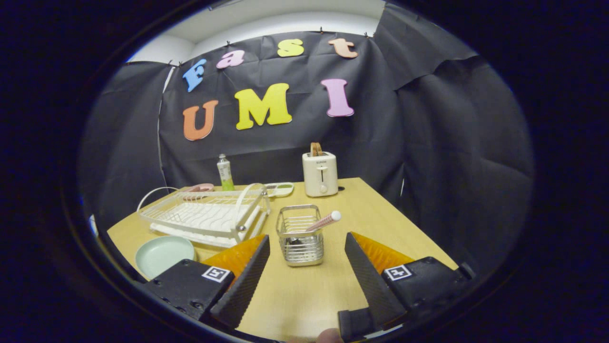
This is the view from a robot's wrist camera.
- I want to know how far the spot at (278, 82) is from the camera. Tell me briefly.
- It's about 0.74 m away.
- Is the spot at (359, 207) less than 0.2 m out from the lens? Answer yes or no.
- no
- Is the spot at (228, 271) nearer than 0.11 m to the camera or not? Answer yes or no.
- yes
